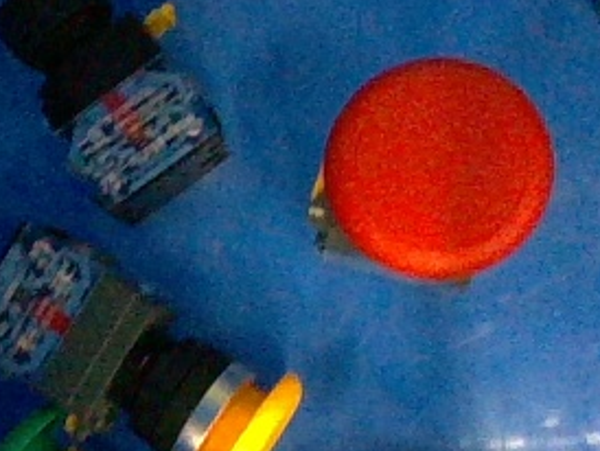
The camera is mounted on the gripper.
how far apart the yellow-capped button located at (x=250, y=443) and the red cap located at (x=436, y=171)
A: 4.0 cm
B: 7.3 cm
Answer: B
What depth does the camera see the red cap located at (x=436, y=171) at?
A: 7.3 cm
B: 14.6 cm
C: 10.3 cm
D: 5.2 cm
Answer: B
I want to know how far the surface at (x=174, y=5) is from the surface at (x=373, y=377).
A: 10.8 cm
B: 16.8 cm
Answer: A
Would you say the yellow-capped button located at (x=250, y=443) lies more than 30 cm from where the camera is?
A: Yes
B: No
Answer: B
In terms of depth, which comes first from the camera: the surface at (x=386, y=206) or the surface at (x=174, y=5)?
A: the surface at (x=174, y=5)
B: the surface at (x=386, y=206)
Answer: B
Would the surface at (x=452, y=119) be more than 20 cm from the camera in this shot?
A: No
B: Yes
Answer: A
